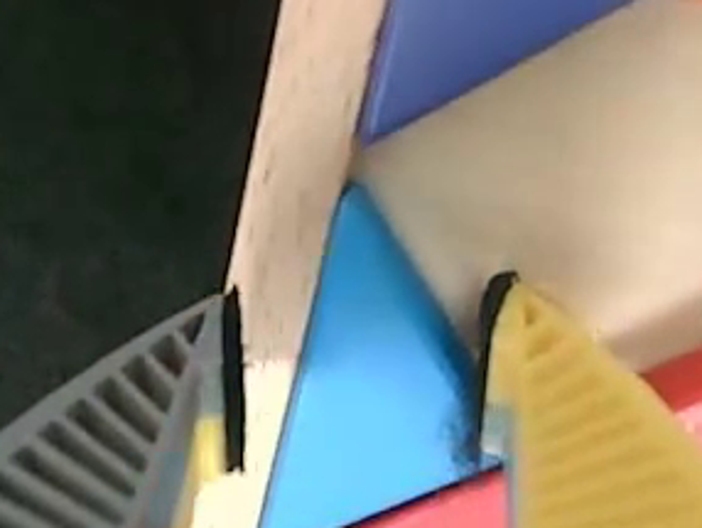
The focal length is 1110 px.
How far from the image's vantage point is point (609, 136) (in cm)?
11.3

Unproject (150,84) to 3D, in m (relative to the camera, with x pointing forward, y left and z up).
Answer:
(0.117, 0.021, 0.019)

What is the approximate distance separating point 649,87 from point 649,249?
0.058ft

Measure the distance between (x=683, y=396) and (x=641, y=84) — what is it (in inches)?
1.29

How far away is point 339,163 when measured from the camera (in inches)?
4.57

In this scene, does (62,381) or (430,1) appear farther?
(62,381)

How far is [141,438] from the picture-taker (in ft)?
0.337

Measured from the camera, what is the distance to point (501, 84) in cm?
11.2

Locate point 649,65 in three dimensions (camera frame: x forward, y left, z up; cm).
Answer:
(10.9, -2.9, 1.9)

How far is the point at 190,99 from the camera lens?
4.60 inches

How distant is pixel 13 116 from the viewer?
121 millimetres

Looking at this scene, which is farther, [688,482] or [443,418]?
[443,418]

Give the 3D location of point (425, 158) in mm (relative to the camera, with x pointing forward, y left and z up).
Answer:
(117, -8, 11)

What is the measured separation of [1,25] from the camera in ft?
0.381

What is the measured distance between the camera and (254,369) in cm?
12.9

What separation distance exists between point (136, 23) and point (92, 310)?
35mm

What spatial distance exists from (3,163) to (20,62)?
12 millimetres

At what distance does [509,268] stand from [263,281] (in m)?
0.027

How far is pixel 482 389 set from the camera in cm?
12.1

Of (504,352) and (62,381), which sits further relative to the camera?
(62,381)

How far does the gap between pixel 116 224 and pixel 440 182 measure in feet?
0.120
